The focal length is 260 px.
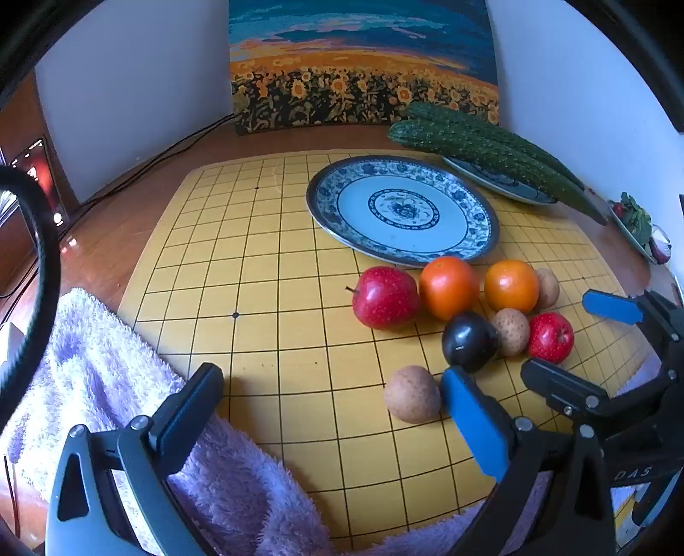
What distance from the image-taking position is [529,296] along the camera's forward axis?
0.113 metres

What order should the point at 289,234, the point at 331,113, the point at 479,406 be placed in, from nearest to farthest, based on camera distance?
the point at 479,406
the point at 289,234
the point at 331,113

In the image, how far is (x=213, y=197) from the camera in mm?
212

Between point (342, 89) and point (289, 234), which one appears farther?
point (342, 89)

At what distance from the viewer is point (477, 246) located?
0.155 meters

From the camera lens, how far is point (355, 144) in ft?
0.953

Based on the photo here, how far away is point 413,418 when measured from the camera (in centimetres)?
9.1

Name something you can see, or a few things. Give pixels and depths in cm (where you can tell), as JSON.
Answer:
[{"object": "dark plum", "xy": [470, 341], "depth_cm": 9.9}, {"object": "fluffy purple towel", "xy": [107, 385]}, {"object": "table", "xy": [128, 201], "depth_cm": 24.0}, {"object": "bigger red apple", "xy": [384, 297], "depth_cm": 10.9}, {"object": "small brown fruit", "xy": [412, 393], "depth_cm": 8.9}, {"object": "yellow grid board", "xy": [265, 342], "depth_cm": 12.6}]

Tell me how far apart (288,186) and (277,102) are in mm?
224

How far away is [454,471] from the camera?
85 millimetres

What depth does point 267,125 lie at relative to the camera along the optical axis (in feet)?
1.102

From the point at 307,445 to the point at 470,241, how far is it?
0.532ft

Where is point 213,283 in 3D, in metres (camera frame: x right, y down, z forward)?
(-0.072, -0.005, 0.150)

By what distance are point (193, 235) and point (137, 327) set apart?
8.4 centimetres

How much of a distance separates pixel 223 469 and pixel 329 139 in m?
0.354

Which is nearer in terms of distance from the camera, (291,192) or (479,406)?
(479,406)

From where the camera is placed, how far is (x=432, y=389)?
91 millimetres

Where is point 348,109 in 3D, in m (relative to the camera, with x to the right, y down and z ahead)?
(0.027, -0.286, 0.339)
